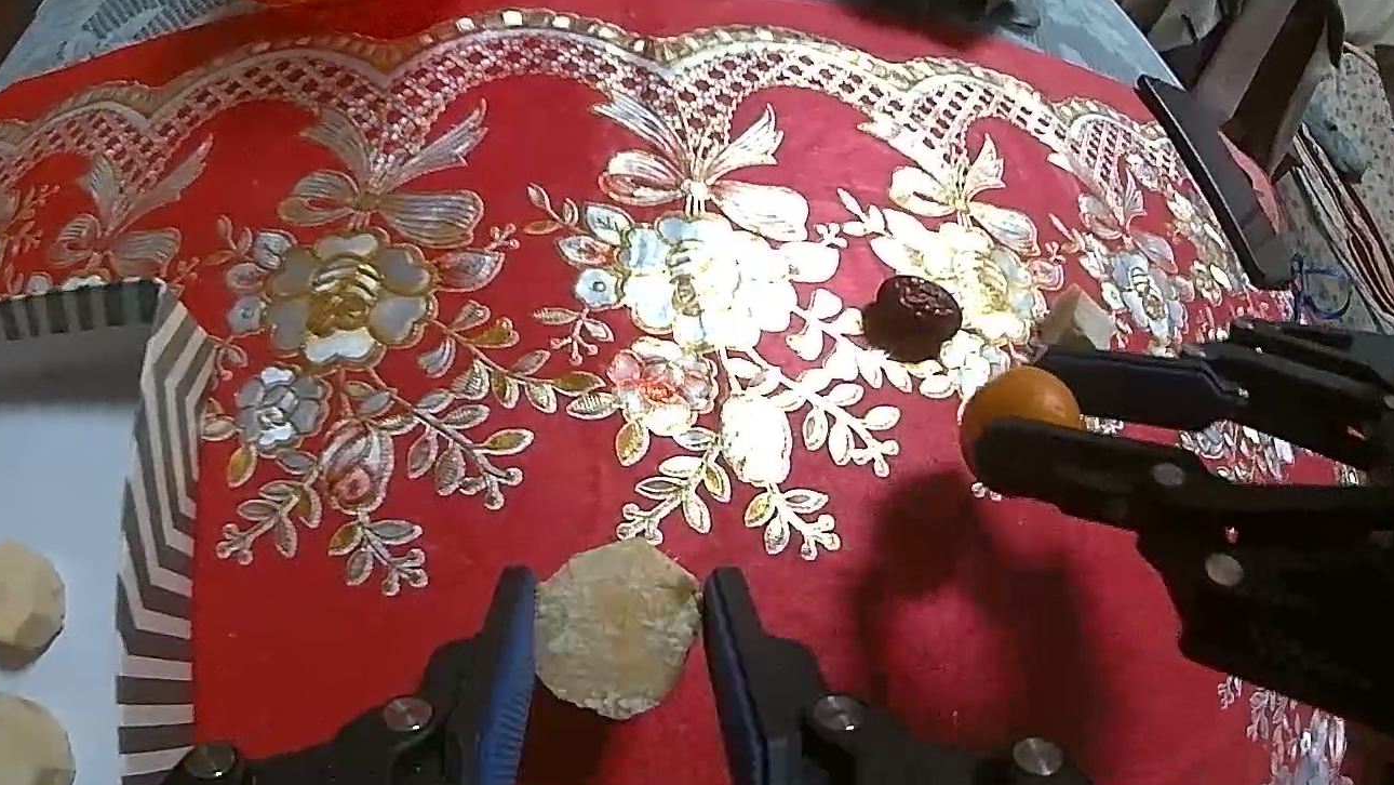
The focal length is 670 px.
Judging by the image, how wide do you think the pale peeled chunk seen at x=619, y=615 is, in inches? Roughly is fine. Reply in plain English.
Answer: 1 inch wide.
